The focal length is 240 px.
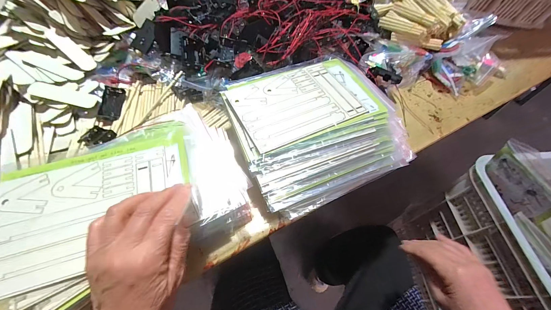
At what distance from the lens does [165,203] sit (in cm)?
24.0

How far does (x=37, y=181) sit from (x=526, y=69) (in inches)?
36.28

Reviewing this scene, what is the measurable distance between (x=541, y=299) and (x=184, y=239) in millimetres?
611

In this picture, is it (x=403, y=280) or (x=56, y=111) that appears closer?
(x=56, y=111)

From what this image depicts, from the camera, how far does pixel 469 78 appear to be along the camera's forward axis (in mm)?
508

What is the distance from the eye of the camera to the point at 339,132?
344 millimetres

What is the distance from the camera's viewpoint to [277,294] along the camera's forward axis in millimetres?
483

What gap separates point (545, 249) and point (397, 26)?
0.502 m

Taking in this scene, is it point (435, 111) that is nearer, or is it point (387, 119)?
point (387, 119)

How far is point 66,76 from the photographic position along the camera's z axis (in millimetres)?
427

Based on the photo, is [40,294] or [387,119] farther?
[387,119]

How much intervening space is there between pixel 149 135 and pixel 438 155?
1.462 metres

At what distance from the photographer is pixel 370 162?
36.5 cm

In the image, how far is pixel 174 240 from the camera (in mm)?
229

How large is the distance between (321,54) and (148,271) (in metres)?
0.410

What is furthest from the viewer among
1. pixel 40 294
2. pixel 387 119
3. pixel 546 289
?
pixel 546 289

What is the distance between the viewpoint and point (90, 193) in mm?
276

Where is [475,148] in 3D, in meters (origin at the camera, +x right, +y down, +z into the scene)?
(0.942, -0.031, 1.143)

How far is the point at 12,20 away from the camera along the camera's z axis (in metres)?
0.449

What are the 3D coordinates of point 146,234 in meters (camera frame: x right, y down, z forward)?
(-0.115, 0.071, 0.217)

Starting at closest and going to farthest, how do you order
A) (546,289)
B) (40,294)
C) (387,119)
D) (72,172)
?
(40,294) < (72,172) < (387,119) < (546,289)

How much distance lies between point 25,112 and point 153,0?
0.323 m

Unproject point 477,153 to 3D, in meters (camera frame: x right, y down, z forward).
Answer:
(0.943, -0.009, 1.131)
